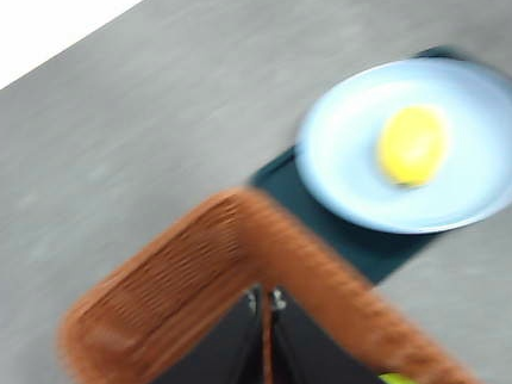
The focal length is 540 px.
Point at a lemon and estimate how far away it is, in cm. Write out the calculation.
Location: (412, 146)
Endpoints: (411, 106), (411, 185)
Size in the image = 185 - 106 = 79 px
Physical size ≈ 7.4 cm
Distance = focal length * physical size / size in the image = 540 * 7.4 / 79 = 50.6 cm
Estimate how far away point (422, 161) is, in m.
0.471
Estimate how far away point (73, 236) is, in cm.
51.7
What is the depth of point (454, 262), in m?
0.472
